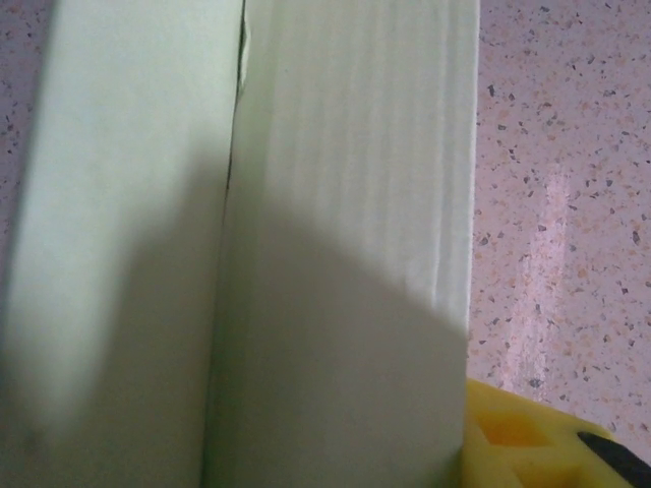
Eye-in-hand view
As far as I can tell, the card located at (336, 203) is 2.3 inches from the camera.
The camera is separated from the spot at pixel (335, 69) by 2.4 inches.
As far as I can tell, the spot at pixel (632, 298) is 6.2 inches from the camera.
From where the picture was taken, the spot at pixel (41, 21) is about 7.5 inches away.
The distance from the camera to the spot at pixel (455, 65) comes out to 2.5 inches.
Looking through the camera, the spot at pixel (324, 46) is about 2.4 inches away.
